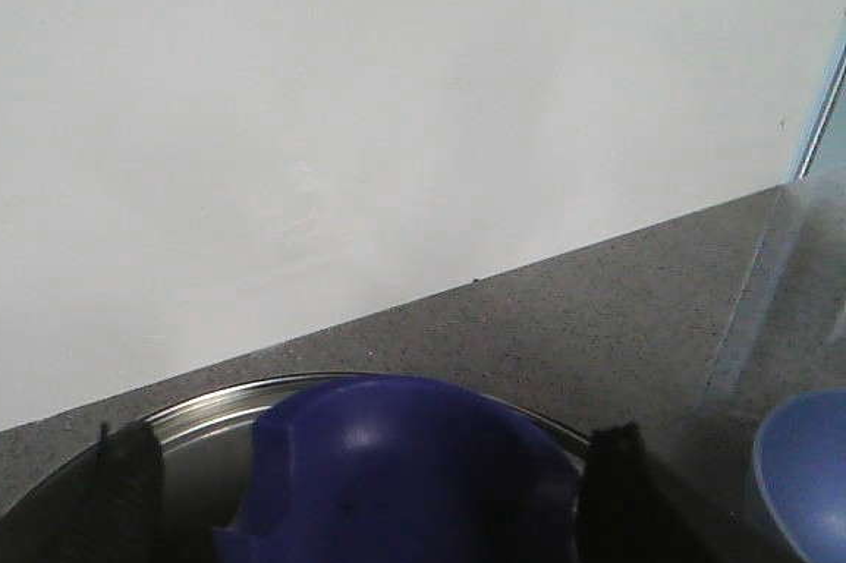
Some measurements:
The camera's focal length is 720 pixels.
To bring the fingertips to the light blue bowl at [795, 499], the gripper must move 19 cm right, 13 cm down and 16 cm forward.
